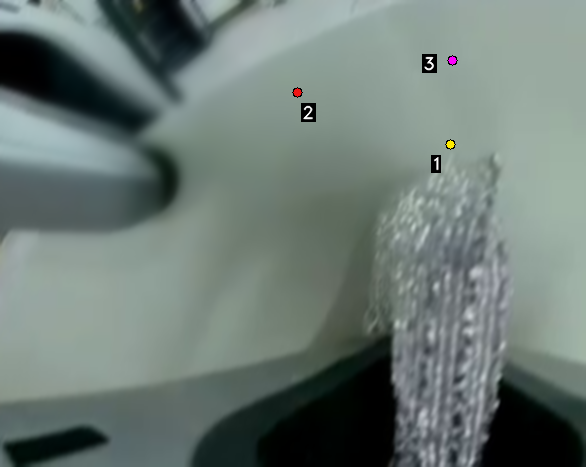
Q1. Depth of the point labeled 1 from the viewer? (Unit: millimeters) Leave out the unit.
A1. 107

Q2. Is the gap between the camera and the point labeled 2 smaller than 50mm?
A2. no

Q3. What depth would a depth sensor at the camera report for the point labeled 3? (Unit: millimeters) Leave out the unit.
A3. 89

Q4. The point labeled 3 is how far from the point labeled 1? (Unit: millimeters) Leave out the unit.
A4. 30

